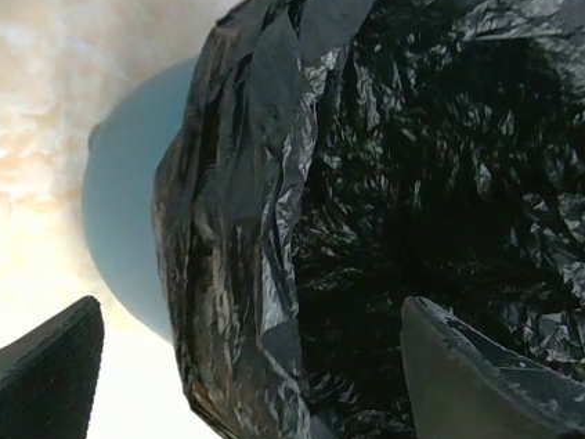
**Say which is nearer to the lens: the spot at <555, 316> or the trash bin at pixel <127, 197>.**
The spot at <555, 316>

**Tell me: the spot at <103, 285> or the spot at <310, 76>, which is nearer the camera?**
The spot at <310, 76>

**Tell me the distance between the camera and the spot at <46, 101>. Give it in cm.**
40.8cm

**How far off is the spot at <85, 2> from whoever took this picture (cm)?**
41.9cm

